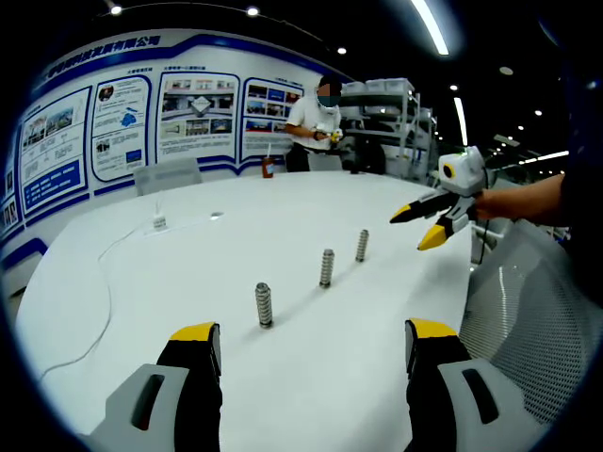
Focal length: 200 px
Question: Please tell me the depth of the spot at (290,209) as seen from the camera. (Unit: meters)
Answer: That's 0.597 m.

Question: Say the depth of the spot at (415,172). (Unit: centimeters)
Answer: Maybe 257.8 cm.

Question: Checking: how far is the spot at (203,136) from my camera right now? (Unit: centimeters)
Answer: About 171.3 cm.

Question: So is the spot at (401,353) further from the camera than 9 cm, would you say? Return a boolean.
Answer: True

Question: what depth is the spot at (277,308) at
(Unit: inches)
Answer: Around 9.2 in.

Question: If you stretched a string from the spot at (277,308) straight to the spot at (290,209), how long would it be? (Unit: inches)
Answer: It comes to 15.7 in.

